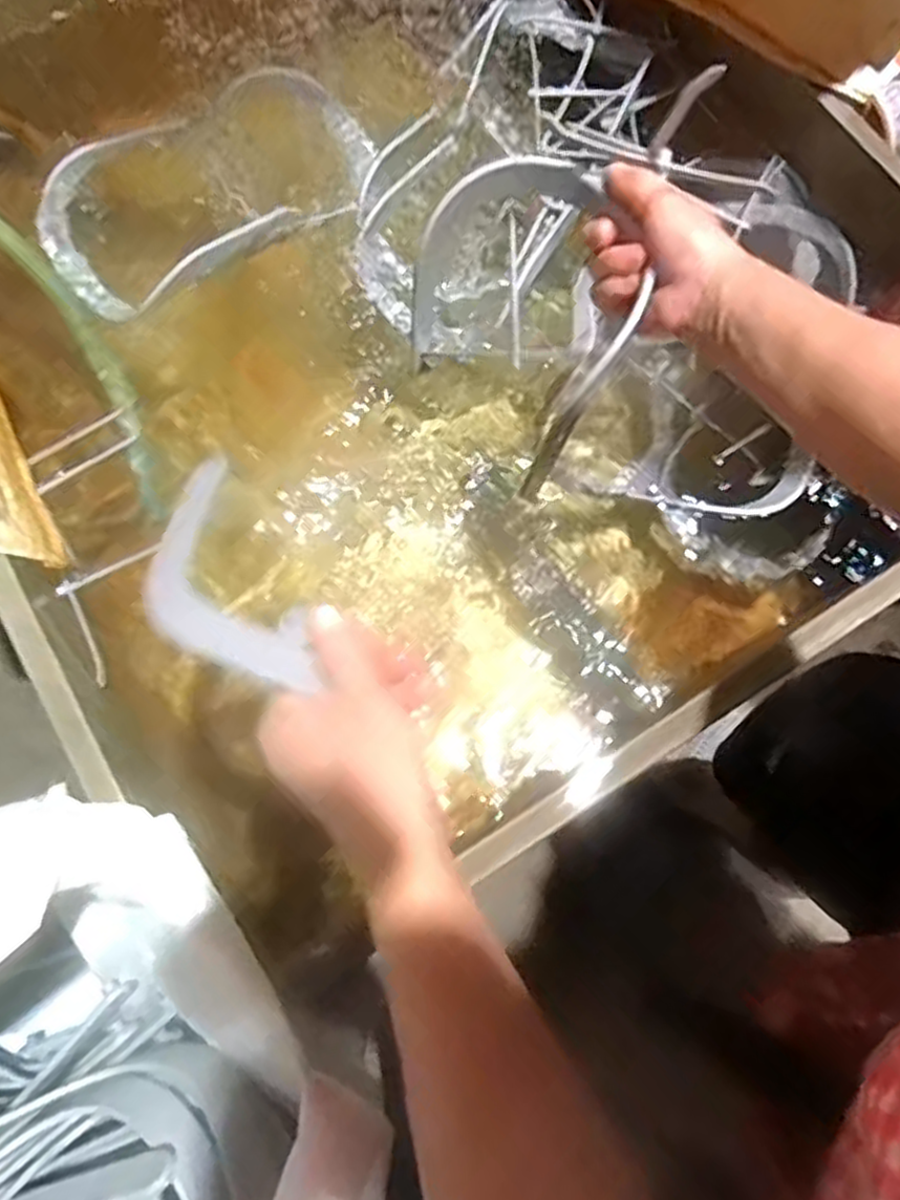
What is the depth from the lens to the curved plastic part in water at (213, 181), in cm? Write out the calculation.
Edge pixels: (49, 260), (350, 114)
Real size across the line of sight ≈ 31.8 cm
Size in pixels = √((350 - 49)² + (260 - 114)²) = 335 px
Focal length ≈ 760 px
Distance = focal length × real size / size in pixels = 760 × 31.8 / 335 = 72.1 cm
